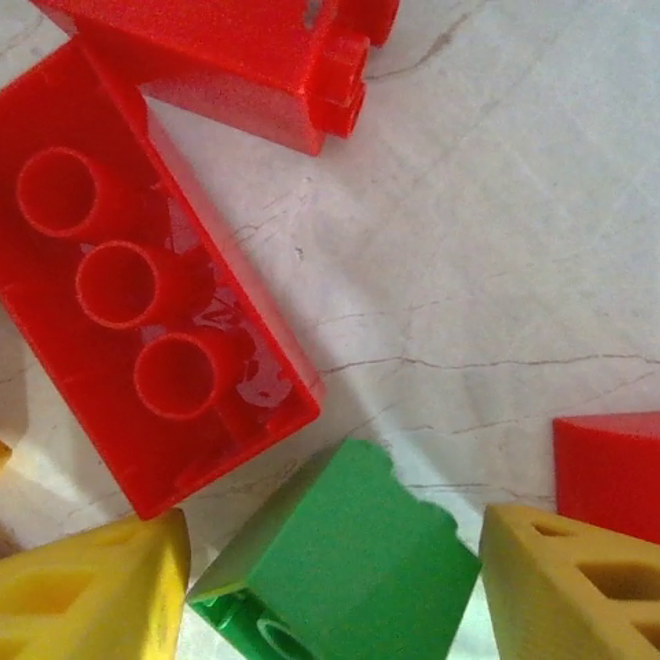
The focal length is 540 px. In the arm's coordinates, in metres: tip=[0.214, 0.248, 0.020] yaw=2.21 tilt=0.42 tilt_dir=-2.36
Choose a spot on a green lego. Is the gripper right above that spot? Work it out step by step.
Green lego: pixel (348, 569)
Going straight down, the gripper lands at: (333, 535)
Error right in the image ~ 0.003 m
Error up in the image ~ 0.000 m
Image right, in the arm's axes = (cos(yaw), sin(yaw)) = (cos(2.21), sin(2.21)) = (-0.597, 0.803)
Image up, in the arm's axes = (-sin(yaw), cos(yaw)) = (-0.803, -0.597)
Move = error right * image right + error up * image up = 0.003 * (-0.597, 0.803) + 0.000 * (-0.803, -0.597) = (-0.002, 0.002) m
Target = tip + move = (0.214, 0.248) + (-0.002, 0.002) = (0.212, 0.250) m
Distance to move = sqrt((-0.002)**2 + 0.002**2) = 0.003 m
Lined up (within 0.02 m)? 0.003 < 0.02, so yes
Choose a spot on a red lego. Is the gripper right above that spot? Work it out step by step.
Red lego: pixel (268, 68)
Going straight down, the gripper lands at: (333, 535)
Error right in the image ~ -0.007 m
Error up in the image ~ 0.070 m
Image right, in the arm's axes = (cos(yaw), sin(yaw)) = (cos(2.21), sin(2.21)) = (-0.597, 0.803)
Image up, in the arm's axes = (-sin(yaw), cos(yaw)) = (-0.803, -0.597)
Move = error right * image right + error up * image up = -0.007 * (-0.597, 0.803) + 0.070 * (-0.803, -0.597) = (-0.052, -0.047) m
Target = tip + move = (0.214, 0.248) + (-0.052, -0.047) = (0.162, 0.201) m
Distance to move = sqrt((-0.052)**2 + (-0.047)**2) = 0.070 m
Lined up (within 0.02 m)? 0.070 >= 0.02, so no
